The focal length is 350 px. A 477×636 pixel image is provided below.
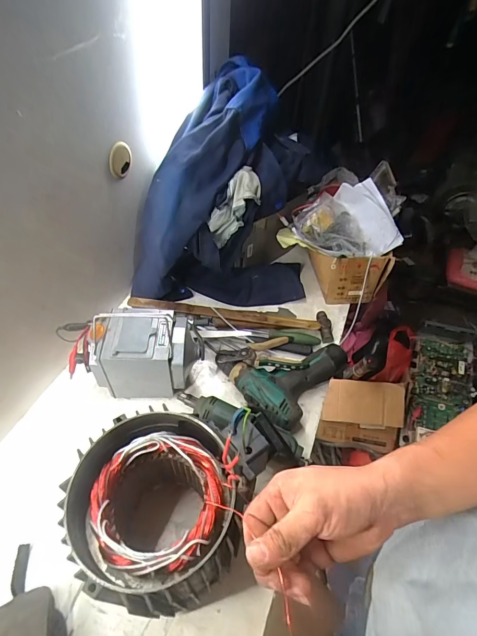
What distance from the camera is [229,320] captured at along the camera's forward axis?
728 millimetres

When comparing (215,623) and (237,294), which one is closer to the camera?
(215,623)

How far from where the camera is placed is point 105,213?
2.158 feet

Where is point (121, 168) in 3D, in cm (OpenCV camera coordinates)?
(-20.8, -26.5, 62.9)

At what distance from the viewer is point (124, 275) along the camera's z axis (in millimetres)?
749

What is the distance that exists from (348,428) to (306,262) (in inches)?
23.32

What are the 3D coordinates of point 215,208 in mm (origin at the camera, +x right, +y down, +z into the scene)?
(-43, -202, 650)

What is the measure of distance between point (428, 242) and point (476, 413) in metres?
1.826

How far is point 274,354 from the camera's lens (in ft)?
2.279

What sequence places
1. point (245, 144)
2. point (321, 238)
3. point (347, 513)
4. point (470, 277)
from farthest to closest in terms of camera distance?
point (470, 277) → point (321, 238) → point (245, 144) → point (347, 513)

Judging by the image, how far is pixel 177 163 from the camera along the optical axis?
0.621 m

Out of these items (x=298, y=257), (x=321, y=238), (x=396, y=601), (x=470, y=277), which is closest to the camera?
(x=396, y=601)

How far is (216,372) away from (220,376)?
0.039 ft

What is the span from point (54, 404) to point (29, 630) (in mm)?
316

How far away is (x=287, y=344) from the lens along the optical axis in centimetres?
70.3

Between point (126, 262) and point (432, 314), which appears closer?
point (126, 262)

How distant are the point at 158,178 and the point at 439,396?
1.031 m

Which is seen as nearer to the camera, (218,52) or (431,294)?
(218,52)

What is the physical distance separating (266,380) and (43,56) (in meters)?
0.540

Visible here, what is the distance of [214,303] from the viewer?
31.25 inches

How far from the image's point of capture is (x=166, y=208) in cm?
65.0

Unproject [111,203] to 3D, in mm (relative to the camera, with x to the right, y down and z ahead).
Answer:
(-233, -209, 647)

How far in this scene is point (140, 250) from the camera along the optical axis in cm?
77.7
